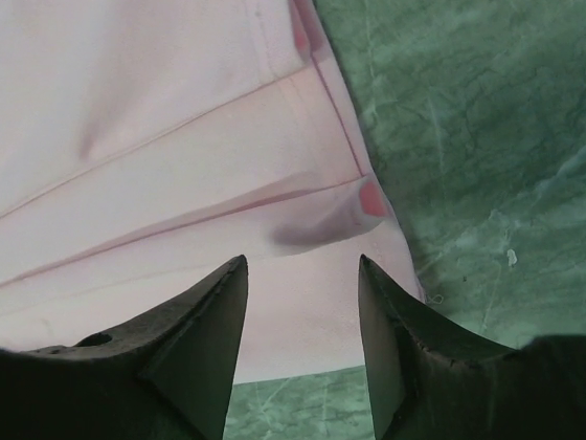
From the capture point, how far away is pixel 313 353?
0.219 meters

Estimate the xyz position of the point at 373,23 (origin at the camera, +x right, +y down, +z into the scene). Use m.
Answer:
(0.029, -0.070, 0.145)

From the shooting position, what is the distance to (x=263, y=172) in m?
0.183

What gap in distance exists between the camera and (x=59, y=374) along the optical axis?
46 mm

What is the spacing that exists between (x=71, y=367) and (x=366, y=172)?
139mm

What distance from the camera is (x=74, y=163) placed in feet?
0.685

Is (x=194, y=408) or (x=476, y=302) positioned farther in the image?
(x=476, y=302)

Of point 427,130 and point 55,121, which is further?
point 55,121

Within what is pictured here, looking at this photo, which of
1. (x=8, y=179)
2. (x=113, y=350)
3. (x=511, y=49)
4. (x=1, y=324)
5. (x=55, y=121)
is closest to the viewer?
(x=113, y=350)

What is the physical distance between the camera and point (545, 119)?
141mm

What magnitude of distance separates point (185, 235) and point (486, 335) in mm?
152

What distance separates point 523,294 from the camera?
171 mm

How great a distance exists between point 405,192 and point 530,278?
64 mm

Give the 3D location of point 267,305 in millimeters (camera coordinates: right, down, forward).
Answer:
(-13, 44, 214)

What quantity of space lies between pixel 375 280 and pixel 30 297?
24.2cm

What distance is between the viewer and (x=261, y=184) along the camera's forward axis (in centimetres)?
18.6

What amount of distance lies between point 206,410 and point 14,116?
186mm

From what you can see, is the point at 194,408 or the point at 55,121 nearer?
the point at 194,408

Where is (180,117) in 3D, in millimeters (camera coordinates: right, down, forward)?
(-49, -45, 183)

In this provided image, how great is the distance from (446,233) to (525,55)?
0.073 m

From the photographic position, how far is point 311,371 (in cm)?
22.3

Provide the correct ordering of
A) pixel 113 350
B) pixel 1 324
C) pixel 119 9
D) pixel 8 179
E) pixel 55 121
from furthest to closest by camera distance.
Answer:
pixel 1 324, pixel 8 179, pixel 55 121, pixel 119 9, pixel 113 350

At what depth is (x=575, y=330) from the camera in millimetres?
171
